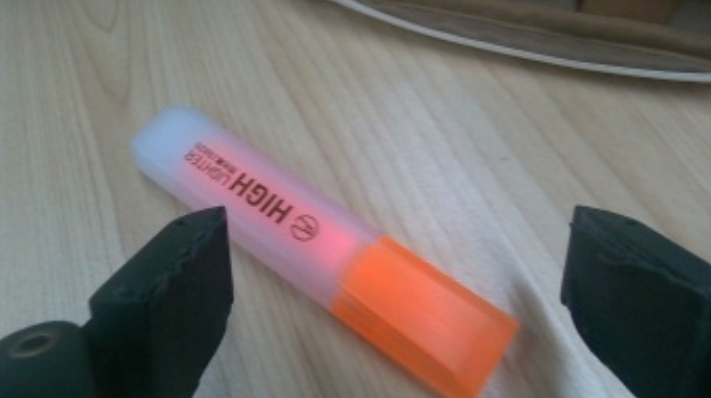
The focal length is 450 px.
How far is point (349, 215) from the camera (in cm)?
12.2
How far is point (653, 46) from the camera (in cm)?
13.8
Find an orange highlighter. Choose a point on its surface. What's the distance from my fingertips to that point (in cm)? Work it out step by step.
Where the fingertips would meet: pixel (393, 240), depth ≈ 11.2 cm
Orange highlighter: pixel (320, 240), depth ≈ 11.7 cm
Ahead = object depth - fingertip depth = 11.7 - 11.2 = 0.5 cm
Right of the fingertips ≈ -1.8 cm
Down from the fingertips ≈ 0.0 cm
Distance = sqrt(ahead^2 + right^2 + down^2) = sqrt(0.5^2 + (-1.8)^2 + 0.0^2) = 1.9 cm
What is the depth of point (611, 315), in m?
0.078
